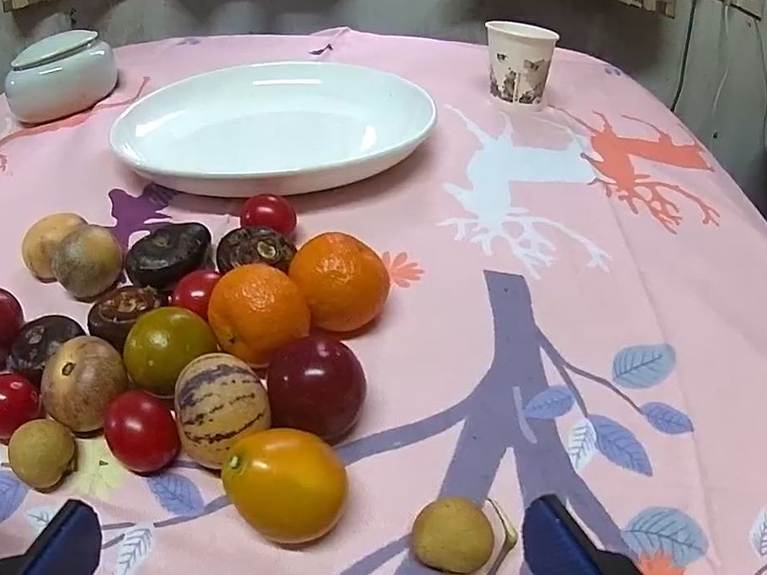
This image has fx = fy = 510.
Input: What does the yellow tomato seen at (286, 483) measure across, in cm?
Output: 4 cm.
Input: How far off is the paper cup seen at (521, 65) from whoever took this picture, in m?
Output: 0.39 m.
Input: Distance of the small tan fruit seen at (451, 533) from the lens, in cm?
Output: 15 cm.
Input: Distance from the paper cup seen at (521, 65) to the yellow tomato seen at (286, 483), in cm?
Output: 44 cm.
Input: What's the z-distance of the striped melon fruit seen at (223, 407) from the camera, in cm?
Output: 17 cm.
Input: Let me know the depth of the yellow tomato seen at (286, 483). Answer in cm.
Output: 15 cm.
